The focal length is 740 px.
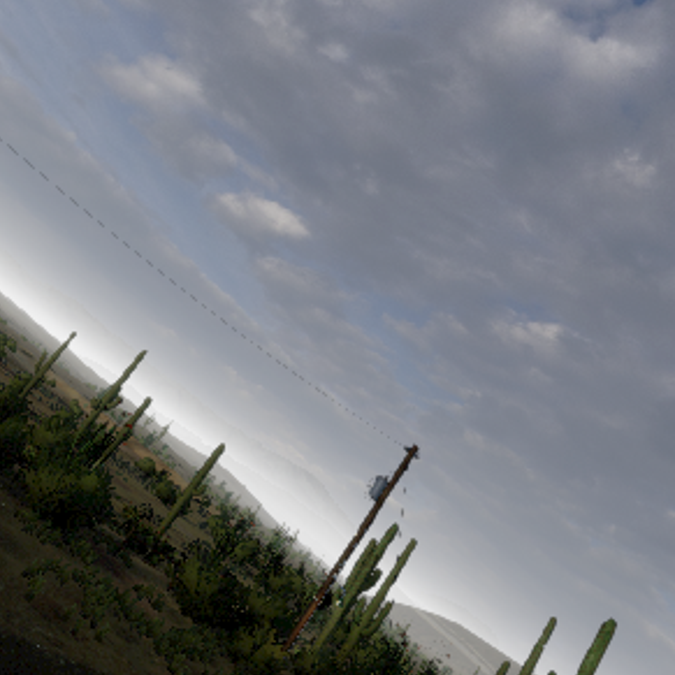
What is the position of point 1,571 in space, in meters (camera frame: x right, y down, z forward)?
(-6.42, 4.38, 14.29)

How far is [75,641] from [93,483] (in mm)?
10146

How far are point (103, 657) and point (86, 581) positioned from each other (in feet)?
12.6

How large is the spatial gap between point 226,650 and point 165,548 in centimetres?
621

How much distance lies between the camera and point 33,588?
14112 millimetres

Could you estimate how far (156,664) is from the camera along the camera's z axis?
1675 cm

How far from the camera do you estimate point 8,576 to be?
47.3 ft

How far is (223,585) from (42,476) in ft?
21.0

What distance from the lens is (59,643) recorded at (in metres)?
13.4

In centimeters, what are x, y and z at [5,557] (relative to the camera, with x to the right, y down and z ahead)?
(-676, 440, 1523)

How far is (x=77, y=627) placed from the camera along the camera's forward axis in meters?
14.3

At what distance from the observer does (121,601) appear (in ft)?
61.0

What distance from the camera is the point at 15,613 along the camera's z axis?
1308 cm

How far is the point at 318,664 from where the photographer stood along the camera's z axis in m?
26.1

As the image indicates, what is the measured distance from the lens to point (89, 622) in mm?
15858

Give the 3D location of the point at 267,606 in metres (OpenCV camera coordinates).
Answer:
(-2.39, 8.68, 25.53)
